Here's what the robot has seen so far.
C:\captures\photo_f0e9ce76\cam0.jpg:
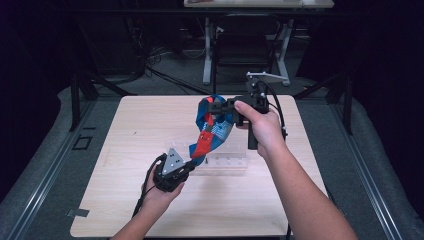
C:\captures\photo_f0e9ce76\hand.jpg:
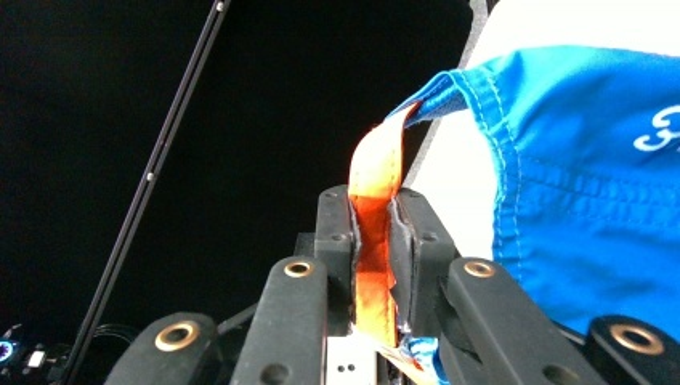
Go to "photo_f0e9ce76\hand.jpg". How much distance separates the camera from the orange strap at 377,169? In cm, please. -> 11.1
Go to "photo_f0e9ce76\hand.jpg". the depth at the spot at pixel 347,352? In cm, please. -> 22.9
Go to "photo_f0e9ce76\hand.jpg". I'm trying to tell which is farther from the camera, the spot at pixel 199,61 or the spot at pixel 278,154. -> spot at pixel 278,154
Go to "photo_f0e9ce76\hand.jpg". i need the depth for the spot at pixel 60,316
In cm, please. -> 107.9
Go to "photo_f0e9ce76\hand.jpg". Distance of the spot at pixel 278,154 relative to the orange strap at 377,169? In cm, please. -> 106.5
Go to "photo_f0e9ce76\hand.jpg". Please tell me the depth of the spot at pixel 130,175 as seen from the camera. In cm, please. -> 102.2
